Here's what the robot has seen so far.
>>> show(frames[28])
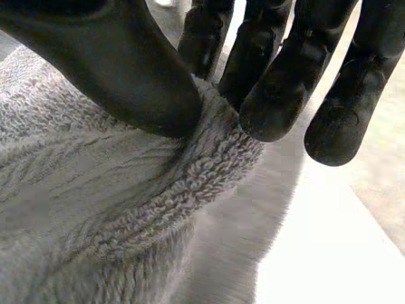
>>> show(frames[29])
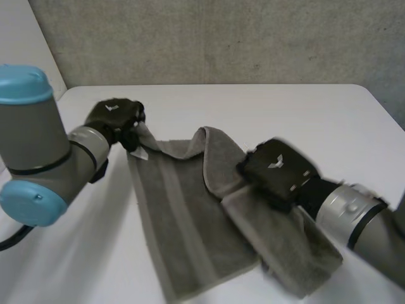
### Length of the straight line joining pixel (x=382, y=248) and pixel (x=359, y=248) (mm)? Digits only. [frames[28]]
75

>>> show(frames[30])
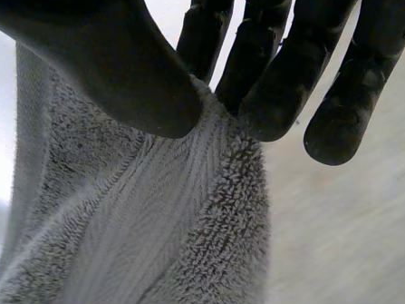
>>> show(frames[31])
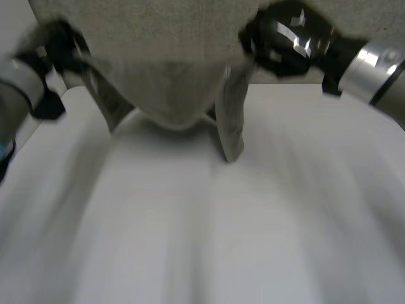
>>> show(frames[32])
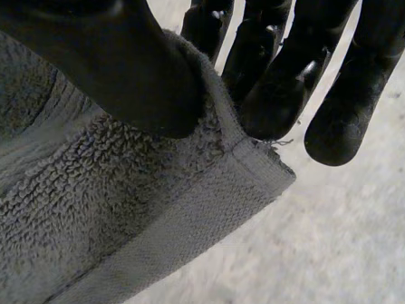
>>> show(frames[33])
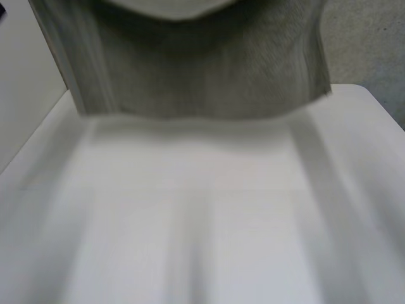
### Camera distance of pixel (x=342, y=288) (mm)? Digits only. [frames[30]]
561

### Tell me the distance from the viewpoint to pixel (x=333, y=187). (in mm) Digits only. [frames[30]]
675

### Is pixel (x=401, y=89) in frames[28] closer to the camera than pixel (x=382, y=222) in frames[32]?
no

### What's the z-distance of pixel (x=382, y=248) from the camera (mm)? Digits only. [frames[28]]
596

